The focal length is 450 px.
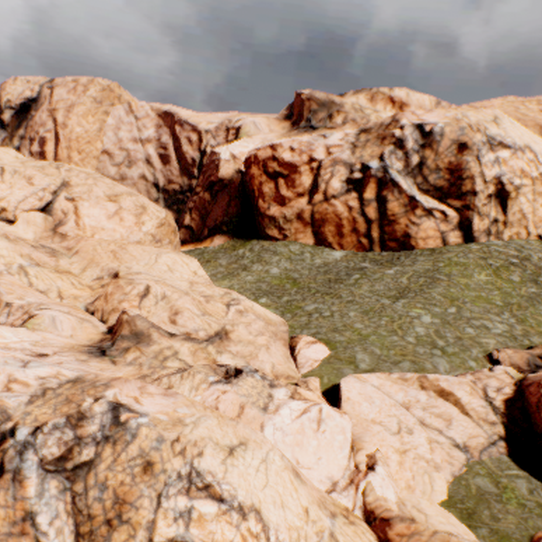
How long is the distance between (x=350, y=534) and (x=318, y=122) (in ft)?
203

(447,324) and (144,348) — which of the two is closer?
(144,348)

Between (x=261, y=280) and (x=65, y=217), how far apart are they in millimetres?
20702

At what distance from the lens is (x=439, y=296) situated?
37.3m

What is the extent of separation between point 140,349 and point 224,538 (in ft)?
40.6

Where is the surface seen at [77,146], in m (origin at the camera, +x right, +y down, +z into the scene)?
(-33.55, -21.16, 77.97)

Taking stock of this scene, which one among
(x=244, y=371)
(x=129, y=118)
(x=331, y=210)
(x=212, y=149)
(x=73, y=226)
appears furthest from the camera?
(x=129, y=118)

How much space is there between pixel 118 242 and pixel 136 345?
19731 millimetres

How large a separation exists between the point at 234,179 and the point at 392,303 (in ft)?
105

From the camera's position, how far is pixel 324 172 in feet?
170

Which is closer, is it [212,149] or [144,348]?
[144,348]

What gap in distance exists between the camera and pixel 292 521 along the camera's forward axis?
13584 millimetres

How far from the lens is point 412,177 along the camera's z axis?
165ft

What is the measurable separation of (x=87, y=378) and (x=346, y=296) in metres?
26.2

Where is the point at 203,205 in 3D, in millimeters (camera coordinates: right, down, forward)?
(-9427, -8738, 62344)

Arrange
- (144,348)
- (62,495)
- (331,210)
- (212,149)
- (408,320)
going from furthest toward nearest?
(212,149) > (331,210) > (408,320) > (144,348) > (62,495)

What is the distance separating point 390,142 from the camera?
165ft

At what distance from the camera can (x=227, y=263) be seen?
159 ft

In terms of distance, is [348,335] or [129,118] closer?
[348,335]

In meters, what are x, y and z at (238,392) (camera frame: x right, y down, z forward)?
(-1.42, 5.28, 18.75)

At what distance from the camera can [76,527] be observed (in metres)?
11.6

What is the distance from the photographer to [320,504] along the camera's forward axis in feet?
51.4

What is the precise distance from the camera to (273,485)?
1415 centimetres
